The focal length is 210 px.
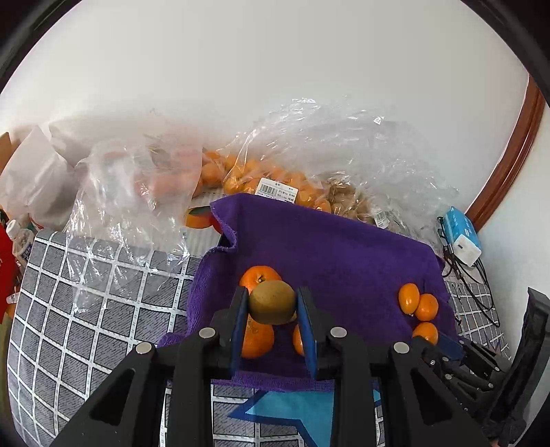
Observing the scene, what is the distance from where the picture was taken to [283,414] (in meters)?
0.143

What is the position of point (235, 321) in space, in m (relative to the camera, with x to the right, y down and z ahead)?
(-0.016, 0.036, 0.086)

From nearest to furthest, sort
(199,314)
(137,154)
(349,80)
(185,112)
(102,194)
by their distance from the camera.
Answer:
(199,314), (102,194), (137,154), (349,80), (185,112)

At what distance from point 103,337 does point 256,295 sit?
17.6 cm

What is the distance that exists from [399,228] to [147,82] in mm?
497

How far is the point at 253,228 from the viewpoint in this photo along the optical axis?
0.846 ft

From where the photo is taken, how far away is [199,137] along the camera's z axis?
0.323 metres

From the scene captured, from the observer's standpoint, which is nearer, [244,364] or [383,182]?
[244,364]

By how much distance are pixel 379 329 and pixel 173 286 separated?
237 mm

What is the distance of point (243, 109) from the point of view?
0.297m

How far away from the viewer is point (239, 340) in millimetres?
82

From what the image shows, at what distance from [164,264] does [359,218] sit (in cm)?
27.2

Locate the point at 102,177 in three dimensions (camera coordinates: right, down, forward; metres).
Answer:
(-0.211, -0.077, 0.192)

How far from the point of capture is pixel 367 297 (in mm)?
237

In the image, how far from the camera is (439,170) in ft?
1.194

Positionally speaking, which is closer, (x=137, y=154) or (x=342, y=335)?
(x=342, y=335)

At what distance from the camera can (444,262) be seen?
0.289 meters
